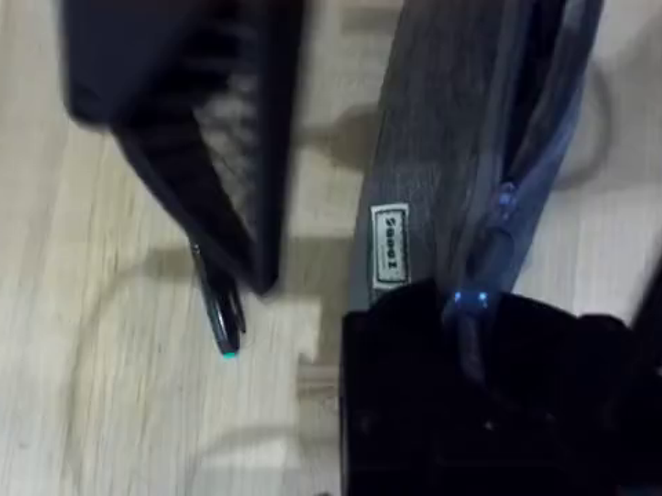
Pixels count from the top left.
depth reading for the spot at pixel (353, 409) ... 13 cm
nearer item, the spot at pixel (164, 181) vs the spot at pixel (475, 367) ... the spot at pixel (164, 181)
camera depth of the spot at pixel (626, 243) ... 26 cm
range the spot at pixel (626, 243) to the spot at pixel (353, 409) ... 21 cm
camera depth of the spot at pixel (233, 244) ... 14 cm
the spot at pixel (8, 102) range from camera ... 27 cm
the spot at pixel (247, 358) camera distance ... 26 cm
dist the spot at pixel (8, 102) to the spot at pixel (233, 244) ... 21 cm
